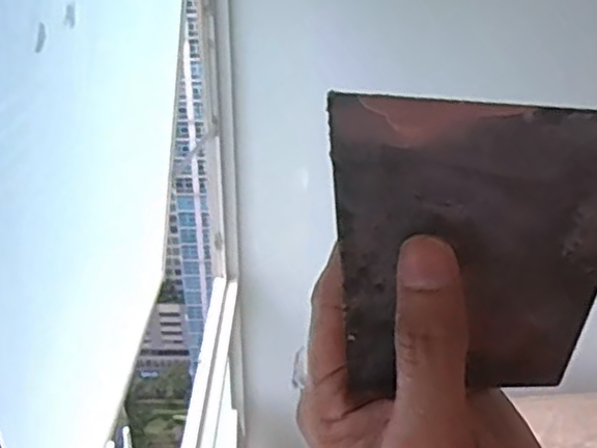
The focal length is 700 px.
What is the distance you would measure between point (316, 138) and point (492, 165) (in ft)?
5.375

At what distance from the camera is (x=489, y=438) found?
0.738ft

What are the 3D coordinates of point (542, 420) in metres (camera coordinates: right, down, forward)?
(0.687, 0.553, 1.954)

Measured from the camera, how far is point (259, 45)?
1.689 metres

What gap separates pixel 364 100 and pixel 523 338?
103 millimetres

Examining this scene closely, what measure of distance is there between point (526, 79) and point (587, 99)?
165mm

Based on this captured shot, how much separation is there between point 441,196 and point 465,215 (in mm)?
11

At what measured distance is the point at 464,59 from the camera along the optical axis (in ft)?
6.001

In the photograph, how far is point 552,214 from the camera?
0.753ft

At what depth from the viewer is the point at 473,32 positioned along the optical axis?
1780 millimetres

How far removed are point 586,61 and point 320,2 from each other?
0.696 meters

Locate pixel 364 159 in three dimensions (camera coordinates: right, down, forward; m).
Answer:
(0.020, -0.020, 0.213)

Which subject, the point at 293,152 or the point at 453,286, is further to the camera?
the point at 293,152

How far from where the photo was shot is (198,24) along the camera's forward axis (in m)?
1.635

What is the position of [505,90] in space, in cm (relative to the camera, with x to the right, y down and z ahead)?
(55.1, -35.5, 185.5)

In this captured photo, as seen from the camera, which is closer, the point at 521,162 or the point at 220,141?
the point at 521,162

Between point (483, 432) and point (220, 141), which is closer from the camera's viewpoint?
point (483, 432)

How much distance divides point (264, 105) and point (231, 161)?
16.4 centimetres

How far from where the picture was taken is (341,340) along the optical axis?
0.763ft

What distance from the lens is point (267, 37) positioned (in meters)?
1.686

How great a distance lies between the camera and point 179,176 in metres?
1.760
